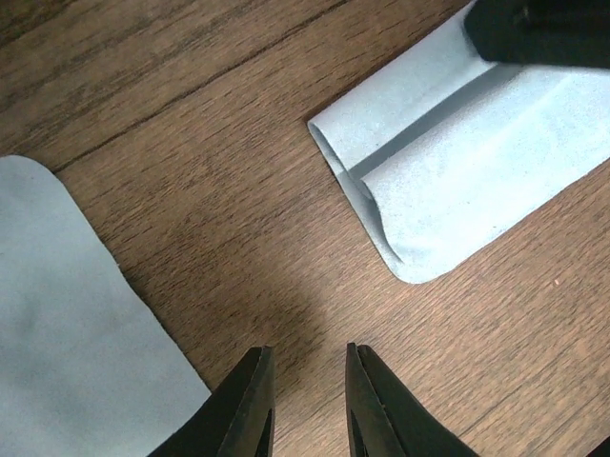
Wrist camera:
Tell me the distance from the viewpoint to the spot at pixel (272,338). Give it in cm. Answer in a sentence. Measured from the camera, the spot at pixel (272,338) is 11 cm away.
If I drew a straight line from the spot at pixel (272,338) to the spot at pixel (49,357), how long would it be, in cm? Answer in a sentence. The direct distance between the spot at pixel (272,338) and the spot at pixel (49,357) works out to 6 cm.
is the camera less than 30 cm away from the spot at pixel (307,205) yes
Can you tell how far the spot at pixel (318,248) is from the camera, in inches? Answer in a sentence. The spot at pixel (318,248) sits 4 in from the camera.
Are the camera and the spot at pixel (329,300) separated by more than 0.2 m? no
